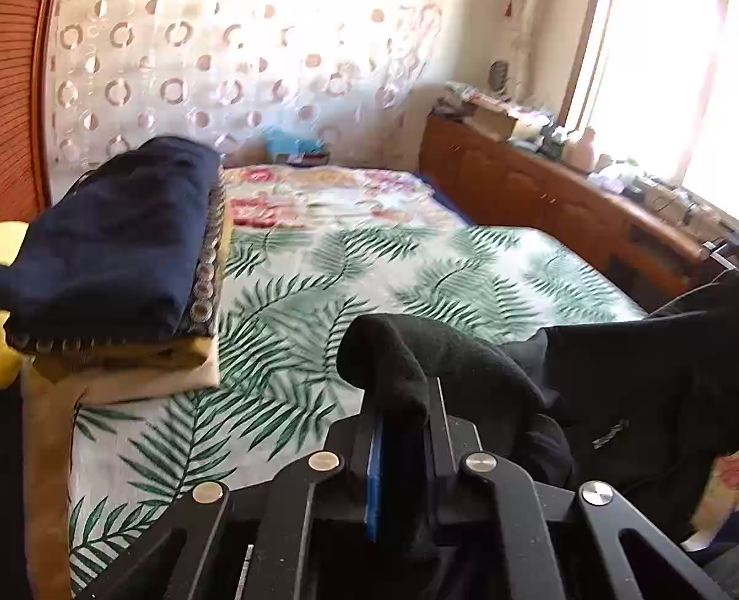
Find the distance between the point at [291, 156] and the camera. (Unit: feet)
6.0 feet
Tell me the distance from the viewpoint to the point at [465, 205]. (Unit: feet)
6.6 feet
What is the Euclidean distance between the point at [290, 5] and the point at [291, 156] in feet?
2.8 feet
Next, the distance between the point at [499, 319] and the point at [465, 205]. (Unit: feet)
5.8 feet
